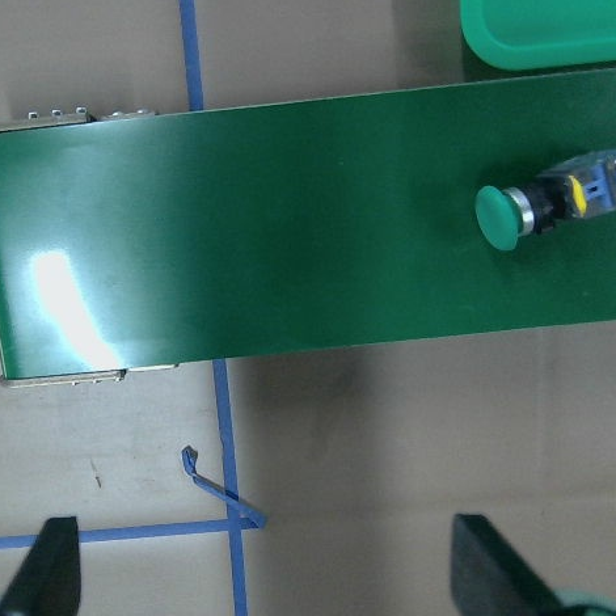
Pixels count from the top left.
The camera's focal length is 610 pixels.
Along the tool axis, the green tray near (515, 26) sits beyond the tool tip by 27 centimetres.
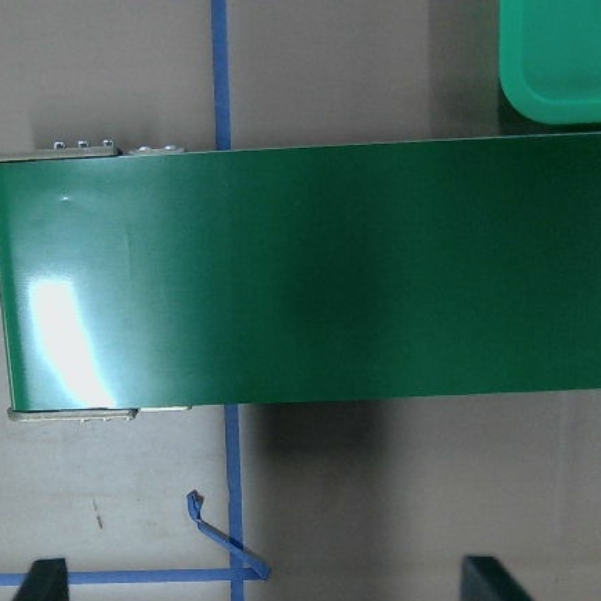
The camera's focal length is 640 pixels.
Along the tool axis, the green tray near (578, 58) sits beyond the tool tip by 28 centimetres.
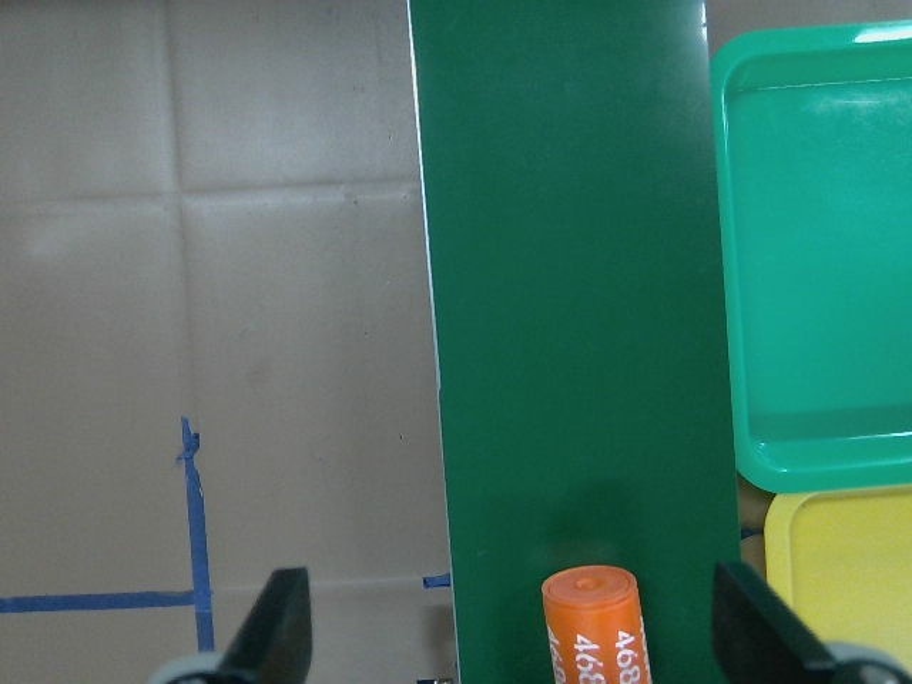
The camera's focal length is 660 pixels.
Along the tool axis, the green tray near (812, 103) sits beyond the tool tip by 25 centimetres.
